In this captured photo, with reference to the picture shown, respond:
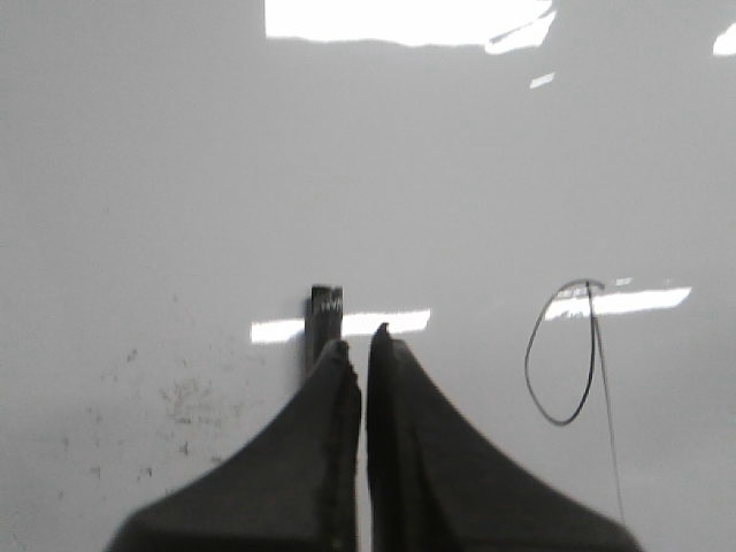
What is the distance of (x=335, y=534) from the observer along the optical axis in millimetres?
58

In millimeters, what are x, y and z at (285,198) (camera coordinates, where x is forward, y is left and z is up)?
(391, 58, 36)

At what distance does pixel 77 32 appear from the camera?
1.206 feet

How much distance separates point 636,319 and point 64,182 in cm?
41.9

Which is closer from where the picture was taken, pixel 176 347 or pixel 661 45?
pixel 176 347

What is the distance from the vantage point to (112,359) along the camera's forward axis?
0.35m

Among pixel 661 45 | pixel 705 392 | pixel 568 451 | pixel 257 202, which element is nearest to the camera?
pixel 257 202

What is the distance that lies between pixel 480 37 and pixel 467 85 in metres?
0.04

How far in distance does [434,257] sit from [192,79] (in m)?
0.21

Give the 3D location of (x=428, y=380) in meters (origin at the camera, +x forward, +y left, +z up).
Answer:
(0.099, -0.010, -0.023)

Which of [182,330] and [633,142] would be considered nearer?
[182,330]

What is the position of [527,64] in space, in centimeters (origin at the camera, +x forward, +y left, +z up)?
(45.2, -12.6, 14.8)

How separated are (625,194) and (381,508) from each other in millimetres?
430

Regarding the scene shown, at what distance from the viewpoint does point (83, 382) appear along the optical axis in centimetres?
34.2

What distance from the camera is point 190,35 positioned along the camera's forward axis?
15.20 inches

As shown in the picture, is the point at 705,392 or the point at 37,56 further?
the point at 705,392

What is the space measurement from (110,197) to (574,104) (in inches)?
13.99

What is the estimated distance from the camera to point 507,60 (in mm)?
448

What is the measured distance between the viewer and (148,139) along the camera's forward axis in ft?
1.23

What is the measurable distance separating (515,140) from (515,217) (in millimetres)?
61

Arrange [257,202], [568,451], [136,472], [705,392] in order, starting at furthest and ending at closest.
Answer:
[705,392] > [568,451] > [257,202] > [136,472]

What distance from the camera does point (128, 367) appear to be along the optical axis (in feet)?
1.15

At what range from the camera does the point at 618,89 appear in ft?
1.55
